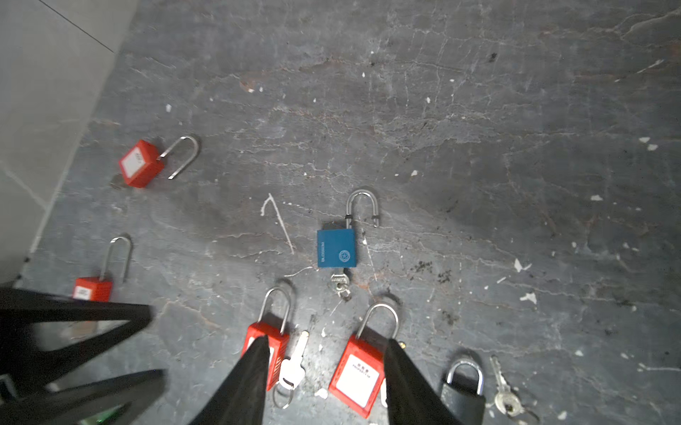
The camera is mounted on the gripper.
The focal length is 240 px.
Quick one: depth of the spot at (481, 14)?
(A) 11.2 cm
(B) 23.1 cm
B
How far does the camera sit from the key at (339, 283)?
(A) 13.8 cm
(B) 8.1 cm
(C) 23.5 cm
C
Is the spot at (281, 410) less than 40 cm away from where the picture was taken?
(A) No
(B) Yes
B
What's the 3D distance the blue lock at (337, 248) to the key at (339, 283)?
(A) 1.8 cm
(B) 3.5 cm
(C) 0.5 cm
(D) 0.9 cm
B
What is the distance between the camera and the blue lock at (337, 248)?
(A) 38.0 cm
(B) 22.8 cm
B
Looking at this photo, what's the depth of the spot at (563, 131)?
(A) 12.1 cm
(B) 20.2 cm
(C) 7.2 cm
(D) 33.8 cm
B
